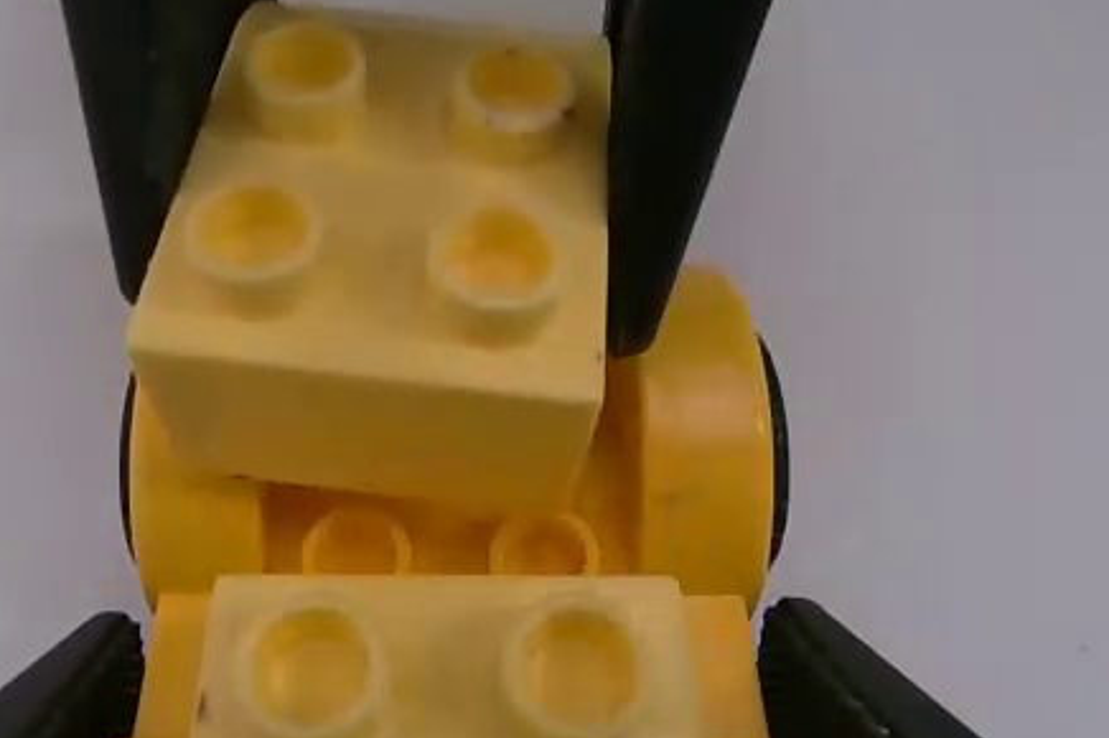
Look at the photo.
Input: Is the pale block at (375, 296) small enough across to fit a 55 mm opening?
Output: Yes.
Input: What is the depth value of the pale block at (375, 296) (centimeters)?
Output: 6.9 cm.
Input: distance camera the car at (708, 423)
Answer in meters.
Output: 0.084 m.
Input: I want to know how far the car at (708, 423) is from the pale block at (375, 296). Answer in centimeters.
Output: 3.2 cm.
